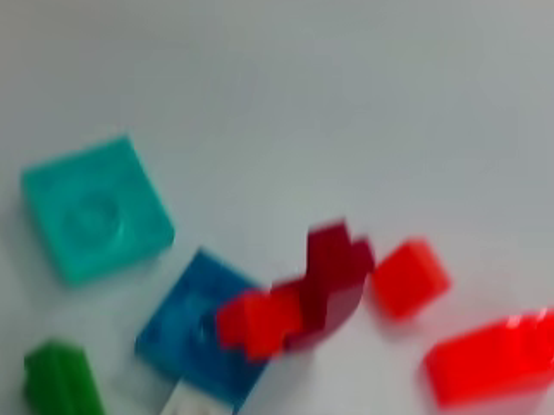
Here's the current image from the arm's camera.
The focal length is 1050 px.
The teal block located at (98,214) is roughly 1.3 in across.
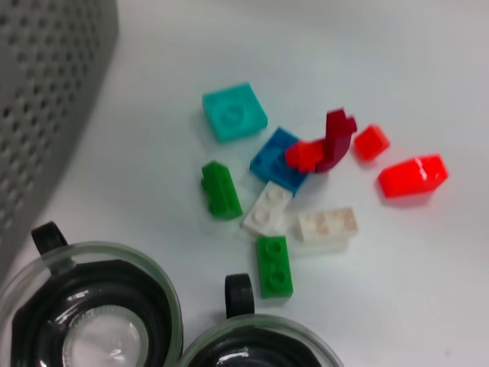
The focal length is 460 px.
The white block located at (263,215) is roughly 0.6 in across.
